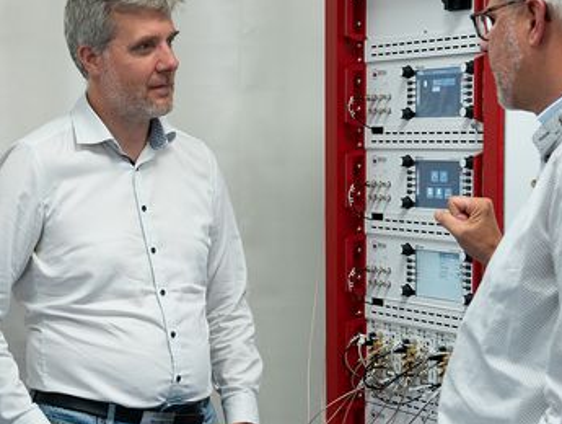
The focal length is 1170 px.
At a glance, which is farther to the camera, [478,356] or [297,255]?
[297,255]

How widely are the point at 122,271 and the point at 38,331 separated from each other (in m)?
0.23

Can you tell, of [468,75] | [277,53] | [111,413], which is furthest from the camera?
[277,53]

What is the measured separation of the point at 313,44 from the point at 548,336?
6.87 ft

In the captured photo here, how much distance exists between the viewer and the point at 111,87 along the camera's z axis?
253 centimetres

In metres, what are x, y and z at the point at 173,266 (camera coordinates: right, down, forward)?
(-0.24, 0.12, 2.54)

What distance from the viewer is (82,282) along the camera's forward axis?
2.45 metres

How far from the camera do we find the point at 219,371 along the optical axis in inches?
108

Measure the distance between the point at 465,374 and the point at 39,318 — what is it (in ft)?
3.32

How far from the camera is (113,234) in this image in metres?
2.48

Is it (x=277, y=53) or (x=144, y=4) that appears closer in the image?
(x=144, y=4)

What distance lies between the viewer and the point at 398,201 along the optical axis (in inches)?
123

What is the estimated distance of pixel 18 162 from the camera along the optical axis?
2.47 m

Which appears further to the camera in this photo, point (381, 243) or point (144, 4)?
point (381, 243)

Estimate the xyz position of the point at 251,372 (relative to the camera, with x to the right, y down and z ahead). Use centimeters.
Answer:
(-7, 37, 272)

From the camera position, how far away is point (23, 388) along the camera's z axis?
240 cm

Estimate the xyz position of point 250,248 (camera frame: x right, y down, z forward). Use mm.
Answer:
(-98, 116, 3695)

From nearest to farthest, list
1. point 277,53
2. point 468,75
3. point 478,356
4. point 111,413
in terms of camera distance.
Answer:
point 478,356
point 111,413
point 468,75
point 277,53

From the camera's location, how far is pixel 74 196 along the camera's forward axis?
248 centimetres

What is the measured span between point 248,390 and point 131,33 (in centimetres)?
85

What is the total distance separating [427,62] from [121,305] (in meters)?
1.07

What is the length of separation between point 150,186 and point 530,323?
105 centimetres

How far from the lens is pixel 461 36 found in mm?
2896
